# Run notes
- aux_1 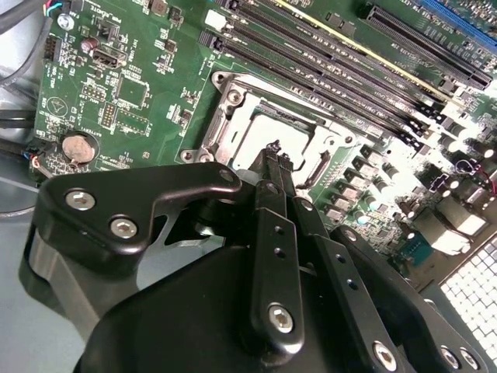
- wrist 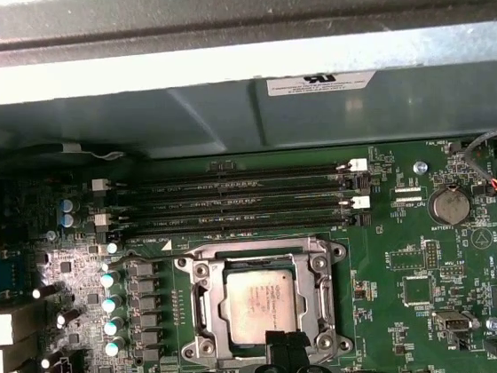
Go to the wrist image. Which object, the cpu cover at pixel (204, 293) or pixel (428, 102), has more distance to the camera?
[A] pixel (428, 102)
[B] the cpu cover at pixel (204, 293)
B
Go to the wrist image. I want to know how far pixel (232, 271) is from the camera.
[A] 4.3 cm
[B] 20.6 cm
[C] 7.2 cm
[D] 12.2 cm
B
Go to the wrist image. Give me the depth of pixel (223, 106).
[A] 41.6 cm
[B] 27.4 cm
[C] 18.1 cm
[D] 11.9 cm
D
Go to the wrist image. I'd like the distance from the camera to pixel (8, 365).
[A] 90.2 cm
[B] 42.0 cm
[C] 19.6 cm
C
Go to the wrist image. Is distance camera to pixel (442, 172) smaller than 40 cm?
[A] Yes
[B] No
A
